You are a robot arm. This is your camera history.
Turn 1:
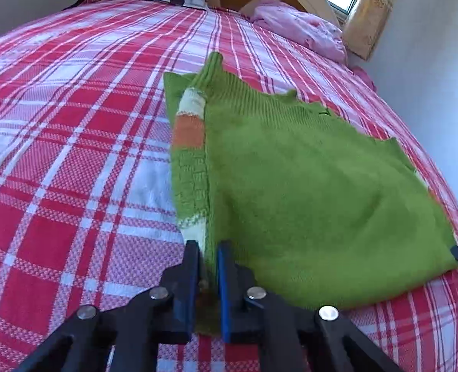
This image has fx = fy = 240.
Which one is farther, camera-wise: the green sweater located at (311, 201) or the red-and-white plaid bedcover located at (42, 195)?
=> the green sweater
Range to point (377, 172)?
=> 24.4 cm
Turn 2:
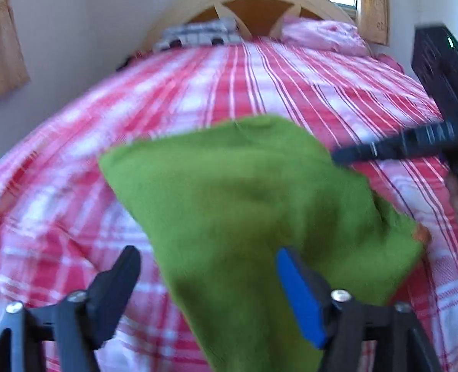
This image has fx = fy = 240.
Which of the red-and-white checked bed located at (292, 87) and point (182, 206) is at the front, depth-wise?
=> point (182, 206)
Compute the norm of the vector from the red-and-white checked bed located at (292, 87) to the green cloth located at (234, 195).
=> 45.3 cm
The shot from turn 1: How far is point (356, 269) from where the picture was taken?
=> 14.6 cm
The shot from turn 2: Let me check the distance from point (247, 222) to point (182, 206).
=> 4.3 cm
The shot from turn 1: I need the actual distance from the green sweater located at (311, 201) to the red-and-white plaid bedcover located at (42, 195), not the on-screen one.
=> 19.0 cm
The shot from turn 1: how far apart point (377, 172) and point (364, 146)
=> 8.5 cm
